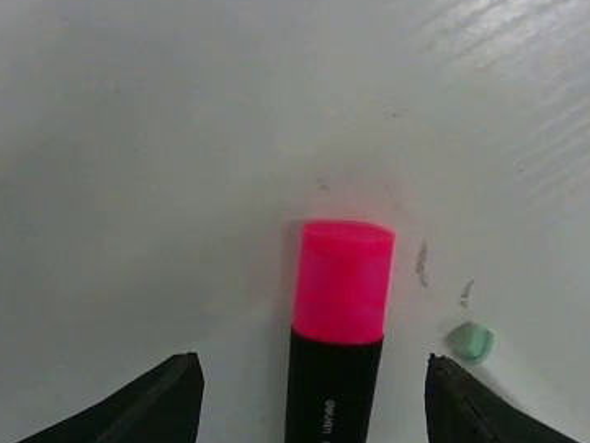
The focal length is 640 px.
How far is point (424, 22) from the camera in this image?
0.563ft

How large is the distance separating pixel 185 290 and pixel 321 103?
0.227 ft

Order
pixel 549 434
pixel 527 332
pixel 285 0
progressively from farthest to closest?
1. pixel 527 332
2. pixel 285 0
3. pixel 549 434

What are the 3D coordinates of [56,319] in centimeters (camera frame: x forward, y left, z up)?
(20.2, 7.4, -3.1)

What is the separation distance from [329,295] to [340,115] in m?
0.050

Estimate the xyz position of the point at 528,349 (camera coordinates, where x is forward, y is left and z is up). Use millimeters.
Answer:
(195, -74, -40)

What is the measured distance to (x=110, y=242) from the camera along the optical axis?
7.65 inches

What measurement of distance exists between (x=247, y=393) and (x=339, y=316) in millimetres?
48

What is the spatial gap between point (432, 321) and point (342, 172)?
0.054m

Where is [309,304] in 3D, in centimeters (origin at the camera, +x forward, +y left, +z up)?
(18.2, -0.4, -2.4)

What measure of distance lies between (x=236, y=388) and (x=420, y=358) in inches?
2.38

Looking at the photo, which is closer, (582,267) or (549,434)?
(549,434)

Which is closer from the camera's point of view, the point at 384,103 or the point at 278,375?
the point at 384,103

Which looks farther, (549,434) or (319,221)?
(319,221)

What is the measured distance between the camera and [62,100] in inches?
7.24

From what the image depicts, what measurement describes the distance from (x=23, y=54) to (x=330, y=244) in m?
0.097

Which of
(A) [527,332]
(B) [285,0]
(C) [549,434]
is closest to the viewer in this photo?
(C) [549,434]

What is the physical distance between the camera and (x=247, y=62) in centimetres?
17.8

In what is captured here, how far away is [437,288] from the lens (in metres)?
0.191

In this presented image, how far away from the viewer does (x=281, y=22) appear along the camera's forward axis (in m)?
0.174

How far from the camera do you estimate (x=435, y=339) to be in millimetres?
196

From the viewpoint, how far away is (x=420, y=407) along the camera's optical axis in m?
0.203

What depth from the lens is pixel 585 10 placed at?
0.168 meters
